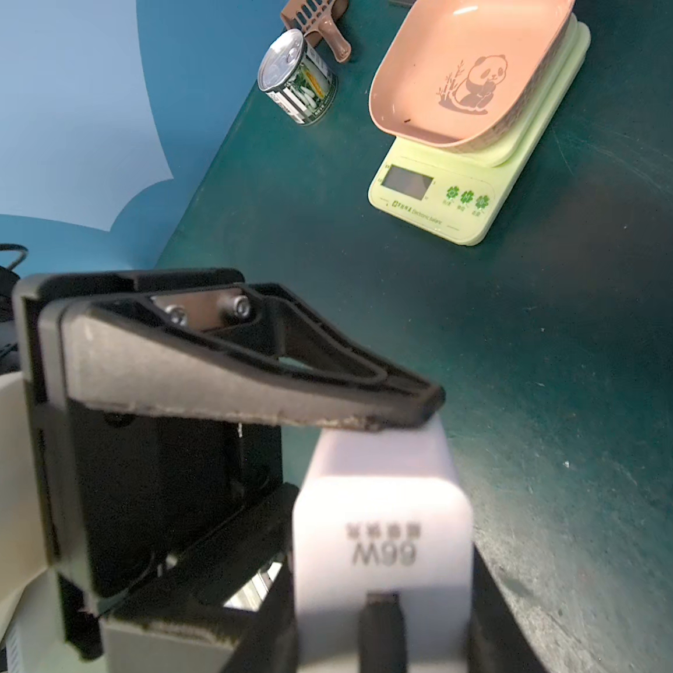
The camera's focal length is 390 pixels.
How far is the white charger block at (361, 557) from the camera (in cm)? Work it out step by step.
True size ≈ 3.0 cm
Opposite edges: (293, 557), (472, 557)
Size in the image = 472 − 293 = 179 px
Depth = focal length × true size / size in the image = 390 × 3.0 / 179 = 6.5 cm
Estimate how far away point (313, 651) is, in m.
0.067
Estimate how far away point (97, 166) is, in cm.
59.7
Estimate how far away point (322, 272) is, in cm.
42.4
